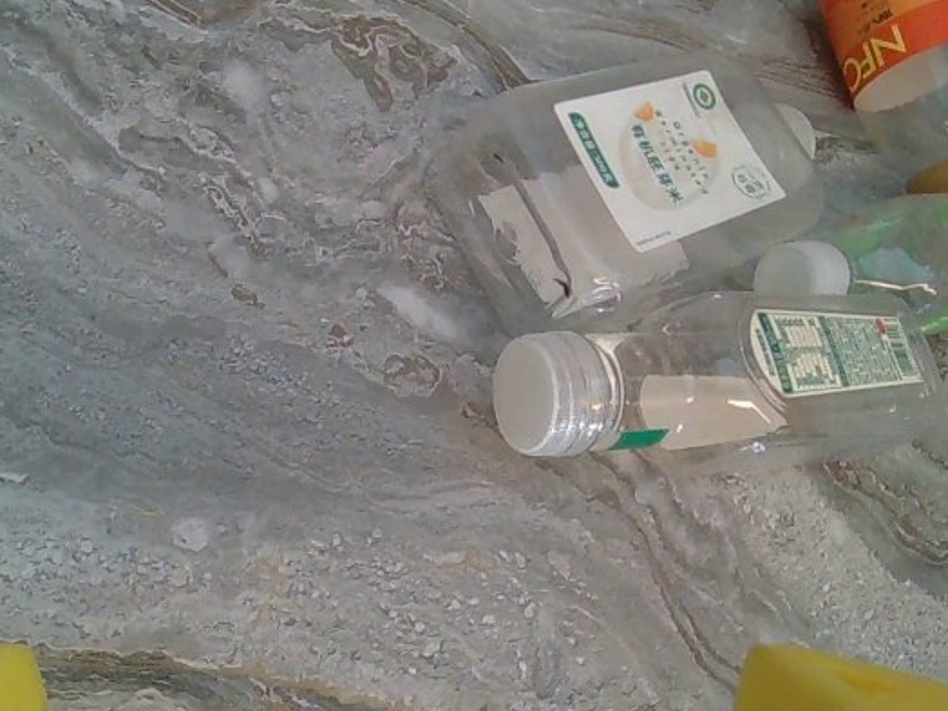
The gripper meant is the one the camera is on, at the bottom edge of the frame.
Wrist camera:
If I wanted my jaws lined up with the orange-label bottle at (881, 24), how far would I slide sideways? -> Right 25.6 centimetres
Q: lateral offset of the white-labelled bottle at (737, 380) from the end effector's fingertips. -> Right 11.3 centimetres
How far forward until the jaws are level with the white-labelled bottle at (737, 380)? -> 14.4 centimetres
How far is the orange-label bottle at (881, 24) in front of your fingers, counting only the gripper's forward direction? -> 35.2 centimetres
